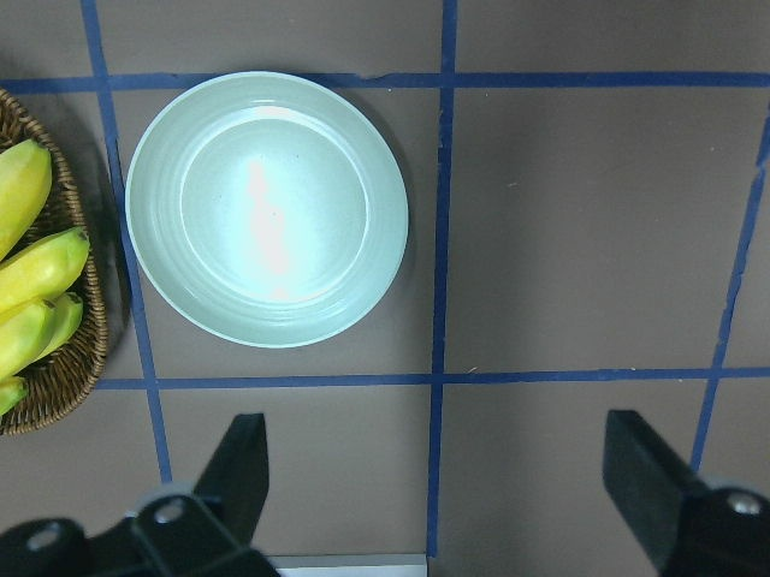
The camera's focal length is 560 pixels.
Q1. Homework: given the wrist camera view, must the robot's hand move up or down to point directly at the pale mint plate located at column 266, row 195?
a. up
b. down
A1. a. up

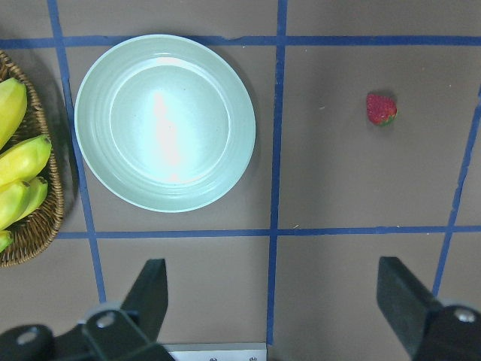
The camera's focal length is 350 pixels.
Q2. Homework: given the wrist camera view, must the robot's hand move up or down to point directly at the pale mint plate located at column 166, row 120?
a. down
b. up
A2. b. up

